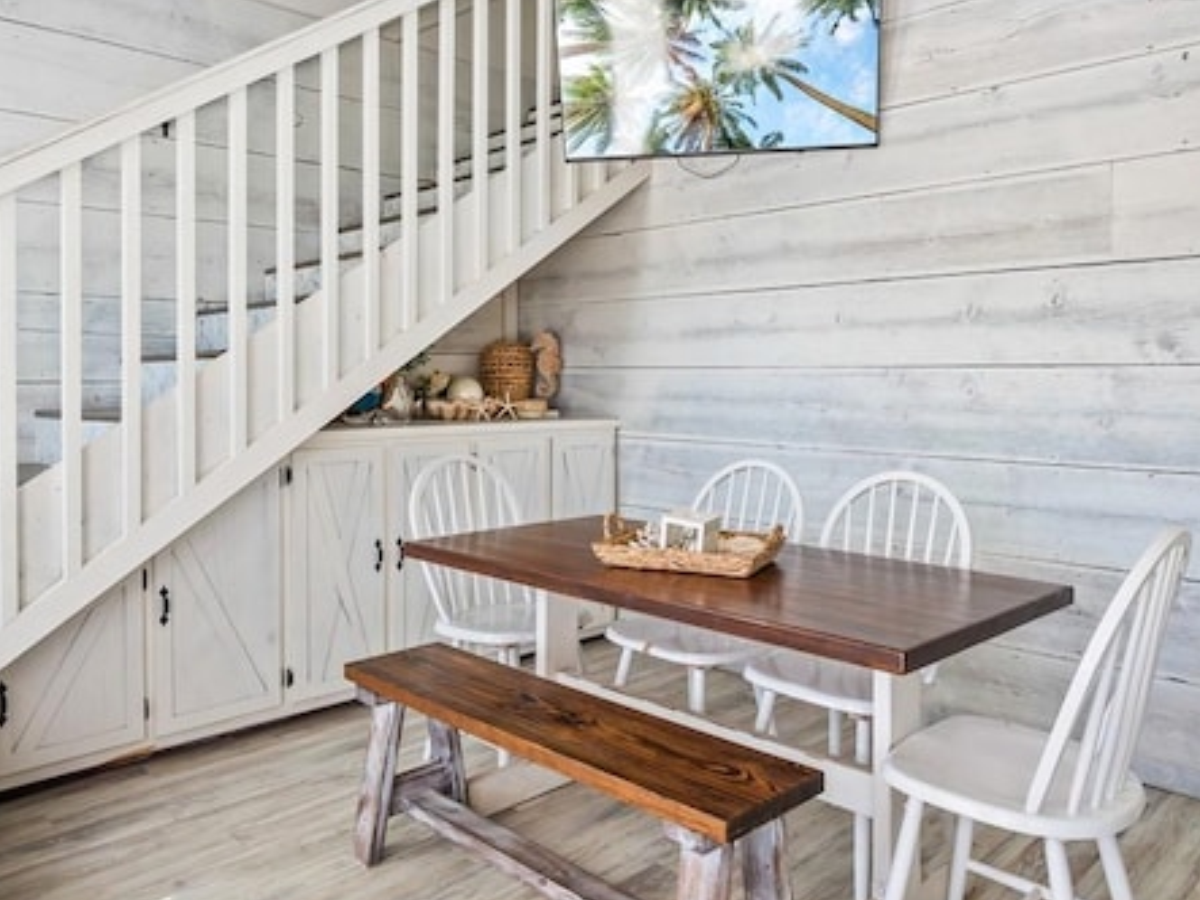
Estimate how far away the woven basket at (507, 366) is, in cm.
454.7
